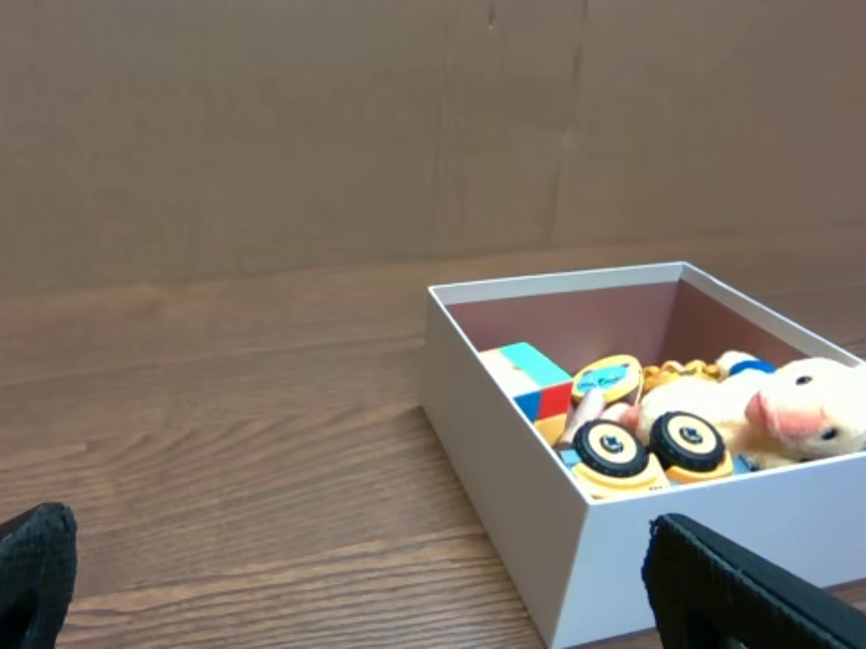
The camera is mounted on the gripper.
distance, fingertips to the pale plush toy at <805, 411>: 26.9cm
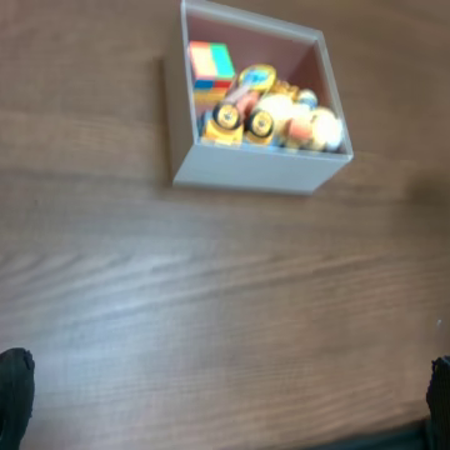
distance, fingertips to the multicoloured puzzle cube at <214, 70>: 44.9cm
